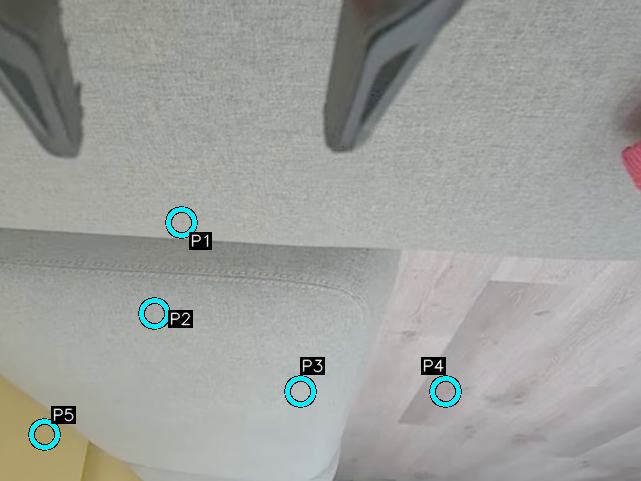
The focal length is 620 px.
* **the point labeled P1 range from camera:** 1.4 feet.
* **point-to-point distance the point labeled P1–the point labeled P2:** 0.8 feet.
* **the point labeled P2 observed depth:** 2.0 feet.
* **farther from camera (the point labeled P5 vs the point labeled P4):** The point labeled P4.
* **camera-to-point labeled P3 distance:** 2.7 feet.
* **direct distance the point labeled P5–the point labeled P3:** 2.3 feet.
